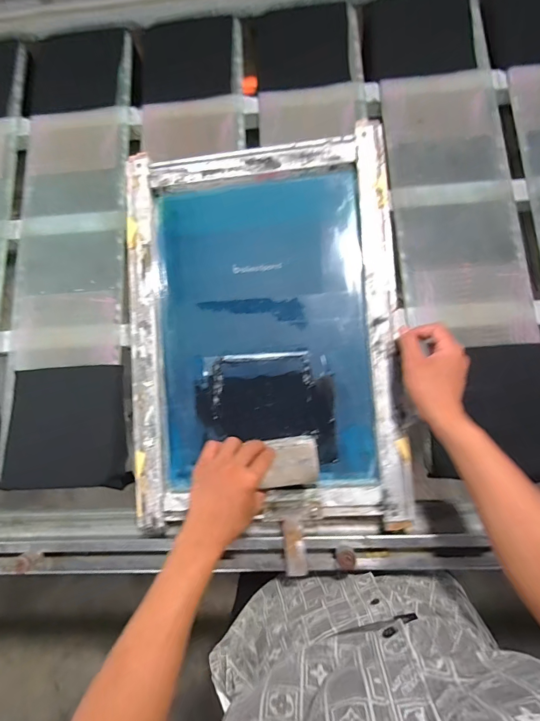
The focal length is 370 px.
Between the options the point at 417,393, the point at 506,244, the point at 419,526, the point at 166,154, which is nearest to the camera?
the point at 417,393

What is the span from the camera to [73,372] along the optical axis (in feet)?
2.030

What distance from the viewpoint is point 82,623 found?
3.853 feet

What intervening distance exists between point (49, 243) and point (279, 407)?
0.500 metres

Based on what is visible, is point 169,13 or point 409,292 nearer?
point 409,292

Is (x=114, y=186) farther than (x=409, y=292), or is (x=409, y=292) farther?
(x=114, y=186)

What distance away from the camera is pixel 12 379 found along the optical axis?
62.4 cm

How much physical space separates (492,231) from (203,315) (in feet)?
1.580

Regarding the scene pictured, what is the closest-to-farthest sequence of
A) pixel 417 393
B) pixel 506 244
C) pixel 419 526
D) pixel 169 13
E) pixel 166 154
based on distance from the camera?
pixel 417 393 < pixel 419 526 < pixel 506 244 < pixel 166 154 < pixel 169 13

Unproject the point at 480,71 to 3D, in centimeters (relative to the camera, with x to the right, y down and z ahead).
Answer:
(35.8, -49.0, 63.0)

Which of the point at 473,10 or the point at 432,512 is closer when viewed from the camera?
the point at 432,512

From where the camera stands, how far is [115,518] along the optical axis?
564 mm

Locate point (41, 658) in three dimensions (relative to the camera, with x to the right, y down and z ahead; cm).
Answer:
(-71.1, 92.5, 115.4)

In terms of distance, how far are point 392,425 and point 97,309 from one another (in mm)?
510

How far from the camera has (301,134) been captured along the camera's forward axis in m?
0.658

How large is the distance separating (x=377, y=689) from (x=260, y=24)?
0.978m

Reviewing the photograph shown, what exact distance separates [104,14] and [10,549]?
0.994m

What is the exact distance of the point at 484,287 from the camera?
57.5 cm

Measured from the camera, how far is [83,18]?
2.473 feet

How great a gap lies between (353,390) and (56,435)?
1.573 ft

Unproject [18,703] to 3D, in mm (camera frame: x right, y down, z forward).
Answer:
(-759, 1035, 1122)

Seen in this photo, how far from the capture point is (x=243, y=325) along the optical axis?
1.850ft

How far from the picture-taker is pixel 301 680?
0.294 meters
